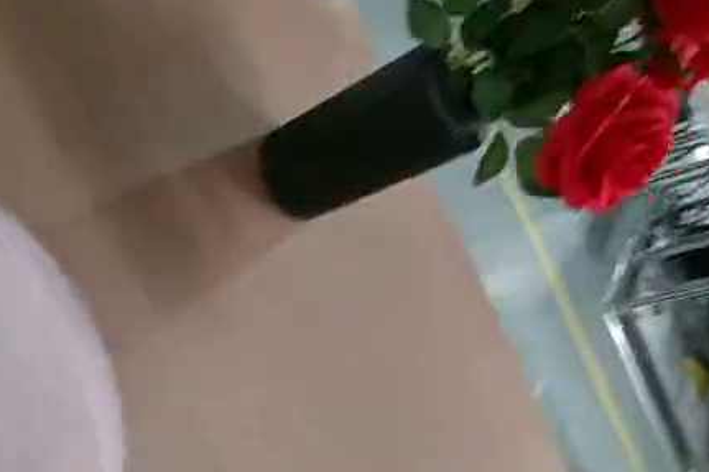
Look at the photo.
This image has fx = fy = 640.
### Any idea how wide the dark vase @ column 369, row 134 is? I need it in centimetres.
About 9.0 cm.

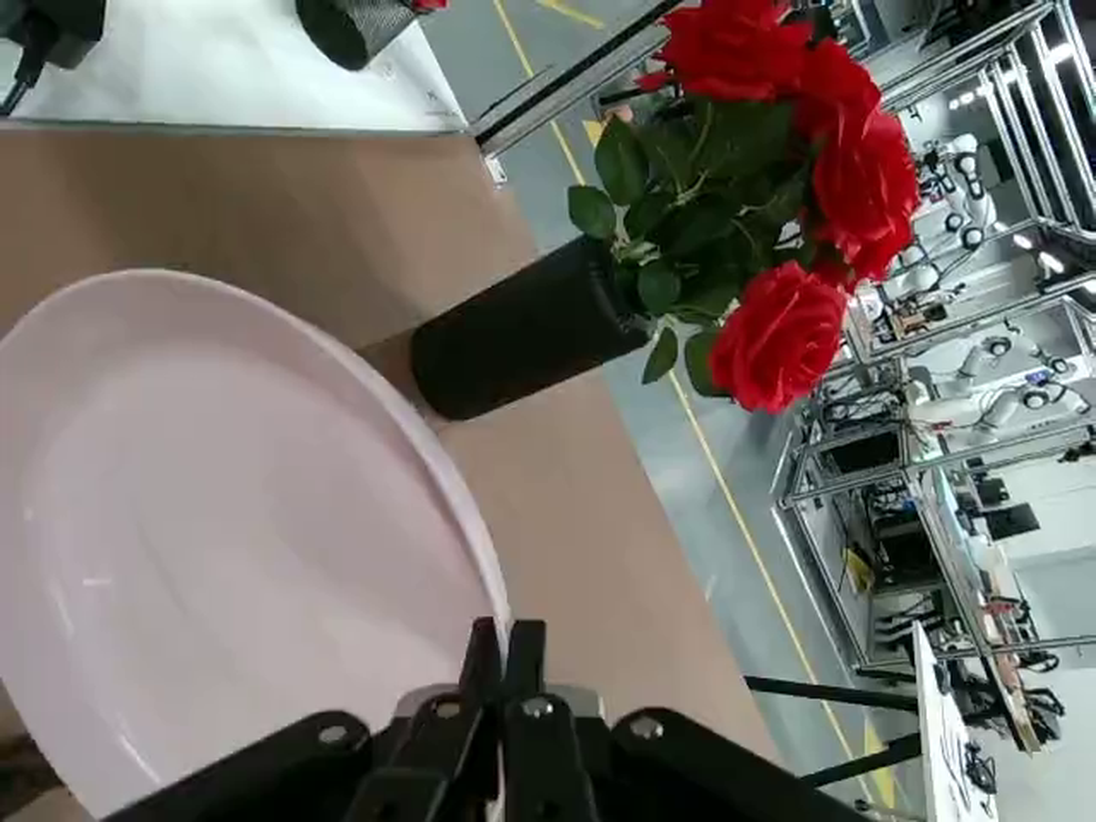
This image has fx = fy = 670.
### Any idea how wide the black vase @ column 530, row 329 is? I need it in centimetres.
About 9.1 cm.

